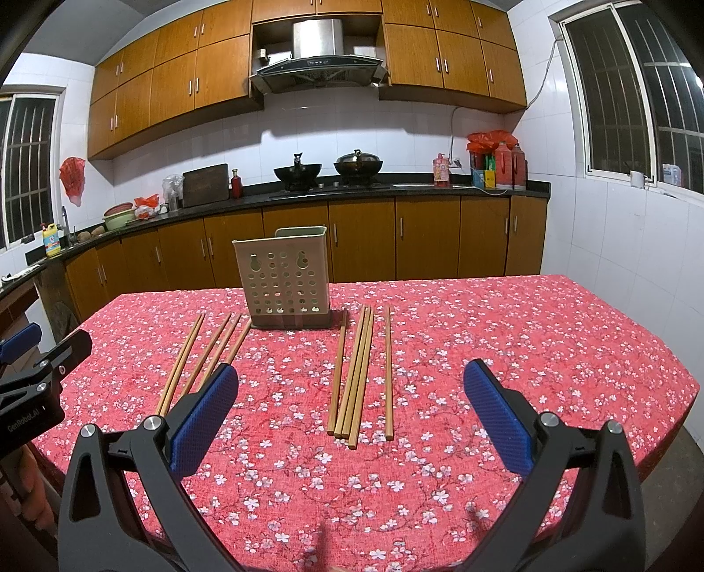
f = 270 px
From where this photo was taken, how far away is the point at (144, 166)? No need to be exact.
Estimated at 173 centimetres.

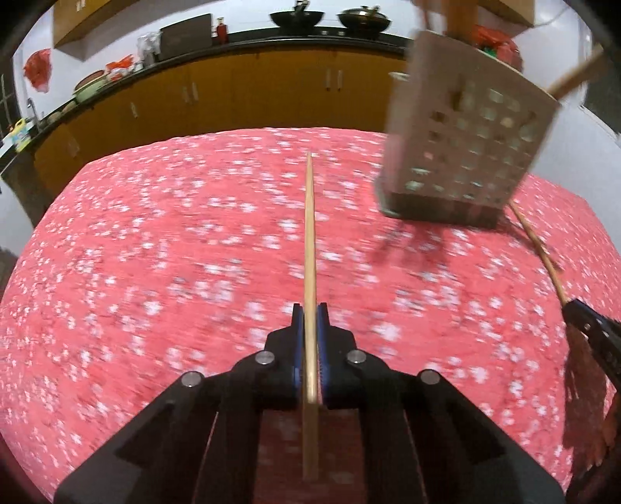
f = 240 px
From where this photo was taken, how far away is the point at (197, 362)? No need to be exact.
Estimated at 11 centimetres.

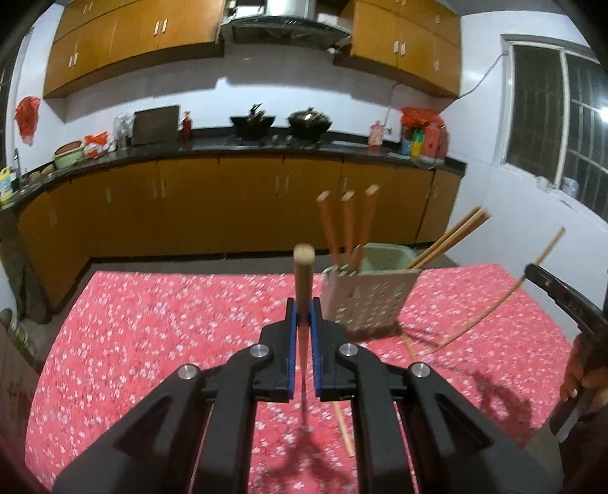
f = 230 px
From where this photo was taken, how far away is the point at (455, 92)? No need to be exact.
Estimated at 141 centimetres.

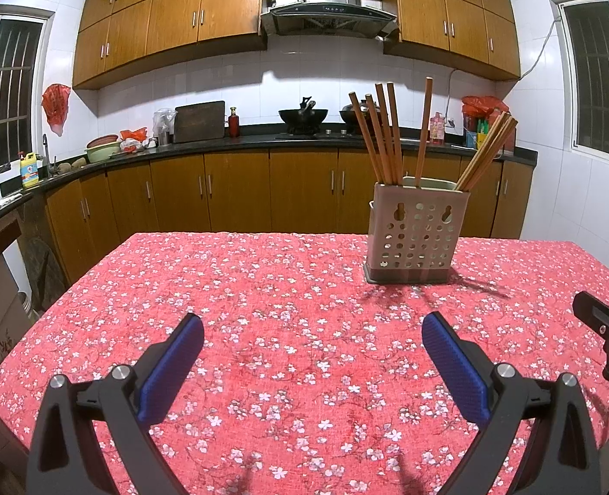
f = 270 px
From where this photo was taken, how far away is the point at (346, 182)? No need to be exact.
Estimated at 147 centimetres.

